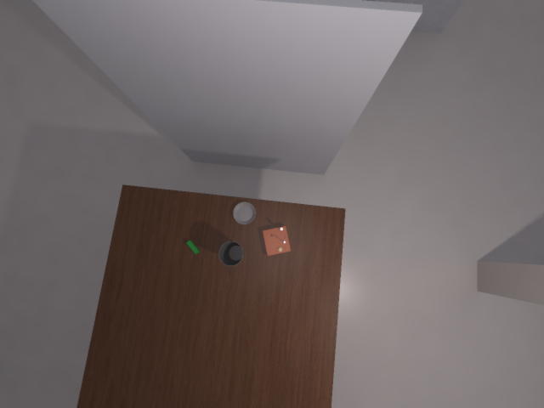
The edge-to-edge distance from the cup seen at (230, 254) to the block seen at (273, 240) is 8 cm.
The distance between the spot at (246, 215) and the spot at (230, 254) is 16 cm.
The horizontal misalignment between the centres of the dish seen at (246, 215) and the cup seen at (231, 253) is 16 cm.
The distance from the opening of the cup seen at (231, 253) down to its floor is 12 cm.
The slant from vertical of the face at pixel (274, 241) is 90°.
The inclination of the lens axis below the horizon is 81°.
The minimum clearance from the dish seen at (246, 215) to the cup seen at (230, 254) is 8 cm.
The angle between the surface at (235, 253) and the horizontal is 0°.
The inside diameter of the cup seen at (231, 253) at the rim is 8 cm.
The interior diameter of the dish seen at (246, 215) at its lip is 9 cm.
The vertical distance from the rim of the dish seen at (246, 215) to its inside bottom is 1 cm.
